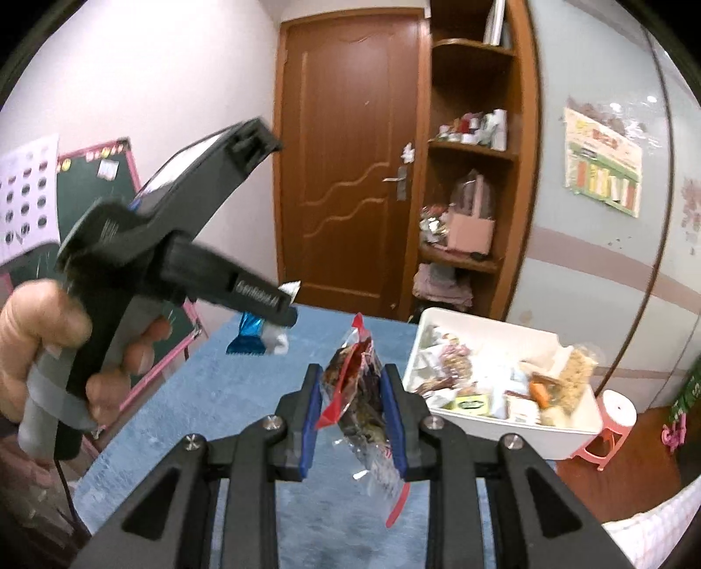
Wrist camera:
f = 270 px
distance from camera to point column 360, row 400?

4.3 in

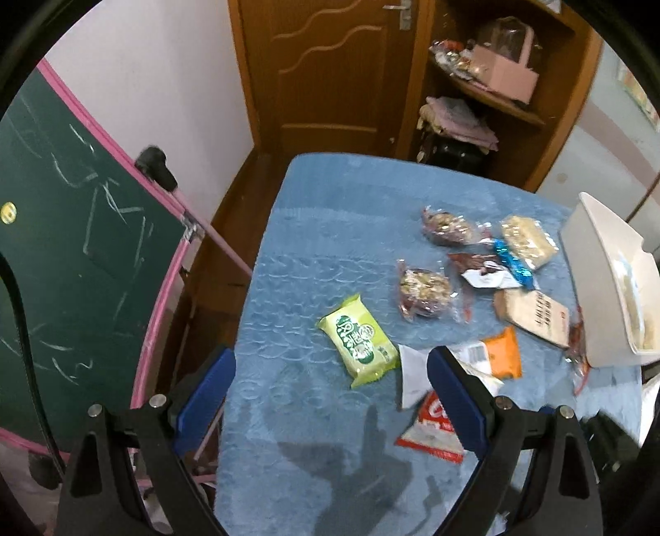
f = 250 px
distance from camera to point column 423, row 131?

43.0 in

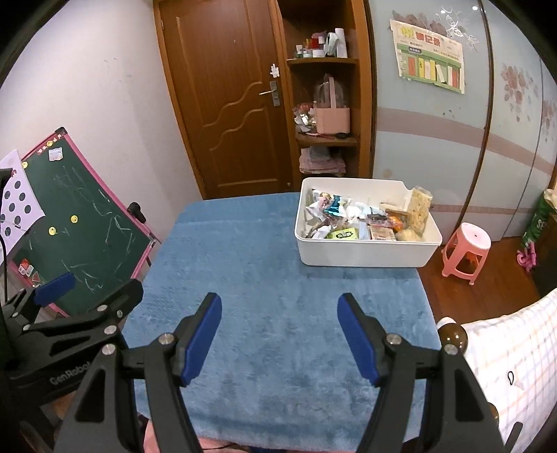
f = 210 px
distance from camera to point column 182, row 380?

2.3 in

